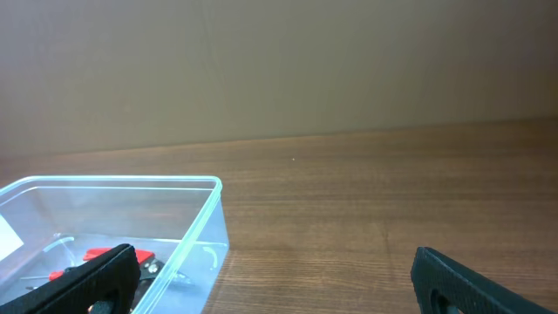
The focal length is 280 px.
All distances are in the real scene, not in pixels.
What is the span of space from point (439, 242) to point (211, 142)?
50.6 cm

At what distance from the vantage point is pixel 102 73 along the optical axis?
2.036ft

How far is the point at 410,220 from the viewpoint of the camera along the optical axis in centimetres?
36.3

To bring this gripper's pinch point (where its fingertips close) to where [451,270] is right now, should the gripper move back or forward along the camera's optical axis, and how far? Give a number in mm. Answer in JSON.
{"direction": "back", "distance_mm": 20}

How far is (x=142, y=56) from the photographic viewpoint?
59.1cm

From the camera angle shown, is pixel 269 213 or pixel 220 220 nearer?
pixel 220 220

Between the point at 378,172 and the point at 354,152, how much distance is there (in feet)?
0.267

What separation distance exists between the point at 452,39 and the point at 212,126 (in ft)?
1.683

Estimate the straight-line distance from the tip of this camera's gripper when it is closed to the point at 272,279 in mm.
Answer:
240

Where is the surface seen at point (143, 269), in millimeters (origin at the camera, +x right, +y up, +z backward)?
(-159, -135, -336)

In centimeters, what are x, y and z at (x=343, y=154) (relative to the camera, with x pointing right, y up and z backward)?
(12.8, 0.2, -53.7)

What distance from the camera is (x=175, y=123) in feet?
2.171

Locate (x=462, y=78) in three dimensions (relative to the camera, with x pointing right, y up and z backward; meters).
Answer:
(0.360, 0.149, -0.542)

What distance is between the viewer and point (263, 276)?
1.040 ft

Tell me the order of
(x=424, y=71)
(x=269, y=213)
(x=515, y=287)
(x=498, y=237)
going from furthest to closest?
(x=424, y=71) > (x=269, y=213) > (x=498, y=237) > (x=515, y=287)

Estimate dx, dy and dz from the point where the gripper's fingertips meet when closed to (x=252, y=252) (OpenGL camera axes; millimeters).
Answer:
(-30, -85, -256)

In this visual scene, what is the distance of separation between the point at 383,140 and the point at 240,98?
1.017ft

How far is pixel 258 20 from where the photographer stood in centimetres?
53.1

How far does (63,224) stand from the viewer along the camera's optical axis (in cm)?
41.8

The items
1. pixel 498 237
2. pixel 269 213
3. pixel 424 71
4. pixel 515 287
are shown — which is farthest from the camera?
pixel 424 71

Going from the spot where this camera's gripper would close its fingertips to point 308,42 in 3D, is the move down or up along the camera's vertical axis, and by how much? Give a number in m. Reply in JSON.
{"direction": "up", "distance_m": 0.253}

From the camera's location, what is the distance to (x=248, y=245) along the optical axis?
1.190ft

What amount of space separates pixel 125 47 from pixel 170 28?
11.3cm

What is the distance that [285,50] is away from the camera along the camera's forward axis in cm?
55.3

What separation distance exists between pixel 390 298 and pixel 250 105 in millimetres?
457

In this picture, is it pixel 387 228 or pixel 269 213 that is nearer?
pixel 387 228

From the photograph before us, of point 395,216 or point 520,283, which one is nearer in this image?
point 520,283
